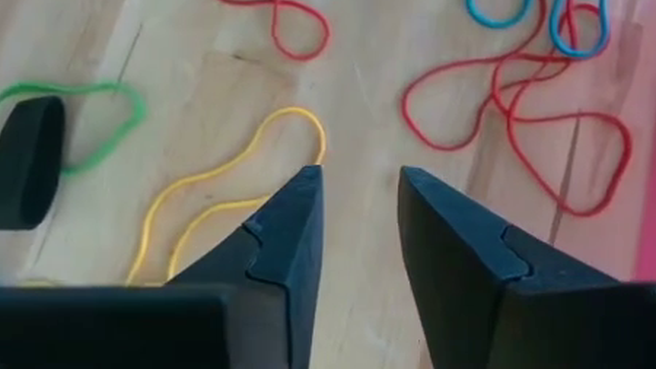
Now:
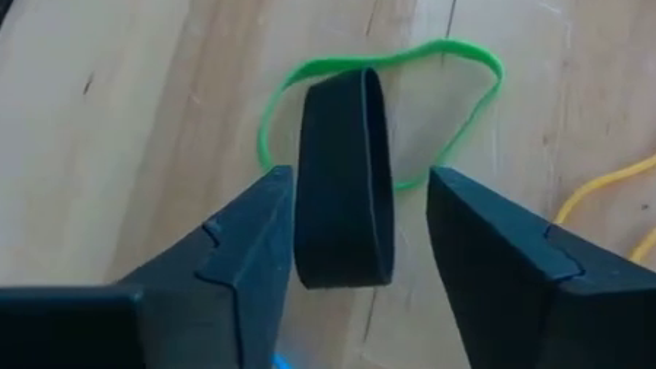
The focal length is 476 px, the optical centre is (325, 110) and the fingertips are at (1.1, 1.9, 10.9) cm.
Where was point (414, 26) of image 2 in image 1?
[100, 68]
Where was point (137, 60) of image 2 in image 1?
out of view
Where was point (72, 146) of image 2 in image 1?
out of view
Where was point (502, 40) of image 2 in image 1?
[153, 84]
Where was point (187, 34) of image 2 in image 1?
out of view
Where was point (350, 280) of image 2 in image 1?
[17, 225]
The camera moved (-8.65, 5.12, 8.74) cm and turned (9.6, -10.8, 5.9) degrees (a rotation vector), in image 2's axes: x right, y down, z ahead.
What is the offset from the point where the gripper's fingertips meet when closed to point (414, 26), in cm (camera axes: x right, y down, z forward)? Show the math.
Match in image 1: (100, 68)
Lens distortion: small
With the camera's turn undone = (100, 68) rotated by (-9.6, 10.8, -5.9) degrees = (203, 166)
Disparity in x = 203 - 414 = -211 px
Pixels from centre = 203 - 325 = -122 px
Depth = (focal length × move right - pixels from centre × move ahead) / disparity = (476 × (-8.65) - (-122) × 8.74) / (-211) = (-4117.4 - (-1066.28)) / (-211) = -3051.12 / (-211) = 14.5 cm
Right of the camera = (x - centre x) × depth / focal length = (414 - 325) × 14.5 / 476 = 2.7 cm
Down from the camera = (y - centre y) × depth / focal length = (26 - 110) × 14.5 / 476 = -2.6 cm
Offset = (right, down, depth) - fingertips = (2.7, -2.6, 14.5) - (1.1, 1.9, 10.9) = (1.6, -4.5, 3.6) cm
Between the fingers? no
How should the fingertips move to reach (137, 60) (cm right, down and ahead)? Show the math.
Match in image 1: out of view, so can't triangulate
Estimated depth ≈ 15.3 cm
Right of the camera = (x - centre x) × depth / focal length = (137 - 325) × 15.3 / 476 = -6.0 cm
Down from the camera = (y - centre y) × depth / focal length = (60 - 110) × 15.3 / 476 = -1.6 cm
Offset = (right, down, depth) - fingertips = (-6.0, -1.6, 15.3) - (1.1, 1.9, 10.9) = (-7.1, -3.5, 4.4) cm
Between the fingers? no
